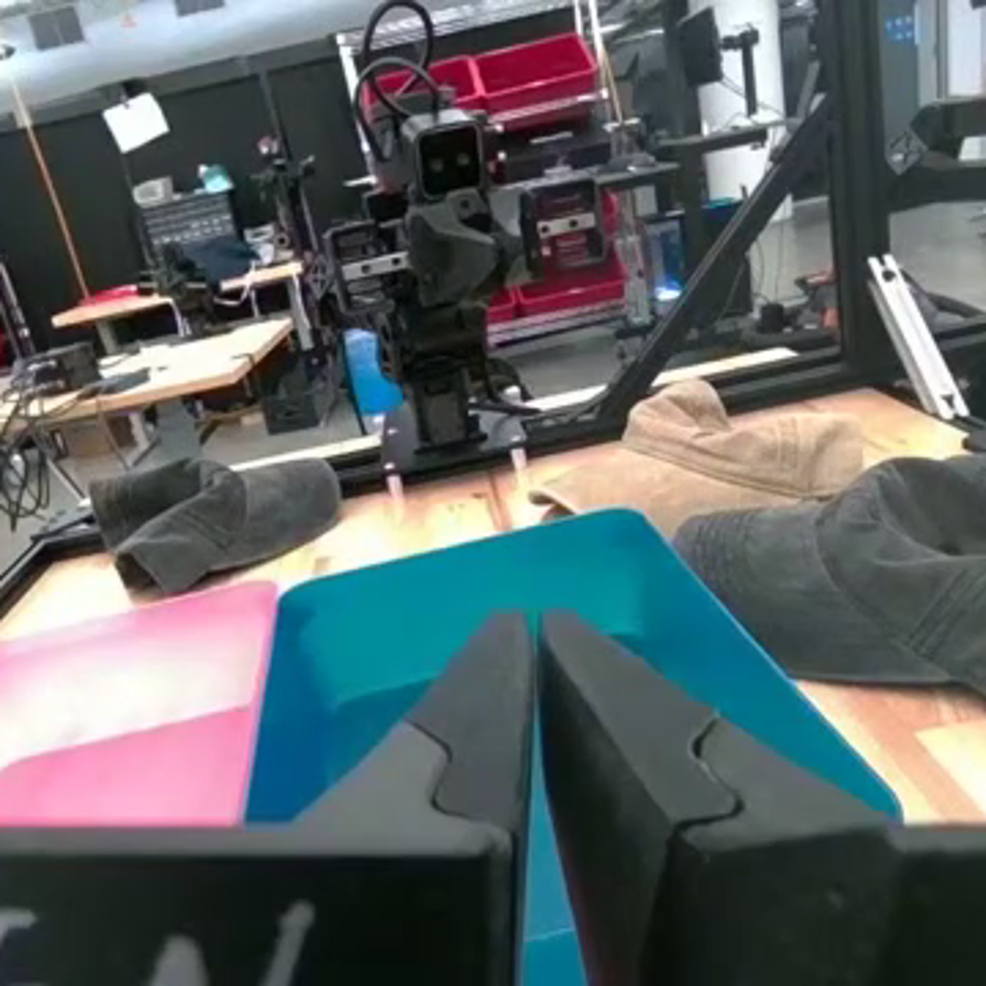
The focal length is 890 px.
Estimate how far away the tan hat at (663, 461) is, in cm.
64.3
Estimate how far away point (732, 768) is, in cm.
6.6
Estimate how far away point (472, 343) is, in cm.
72.0
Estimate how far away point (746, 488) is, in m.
0.605
